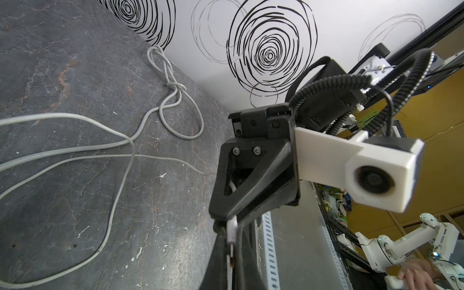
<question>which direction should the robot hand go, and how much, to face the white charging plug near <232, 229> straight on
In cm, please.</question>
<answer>Right 0.1 centimeters, up 0.6 centimeters</answer>
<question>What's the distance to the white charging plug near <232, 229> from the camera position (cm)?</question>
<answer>~9.3 centimeters</answer>
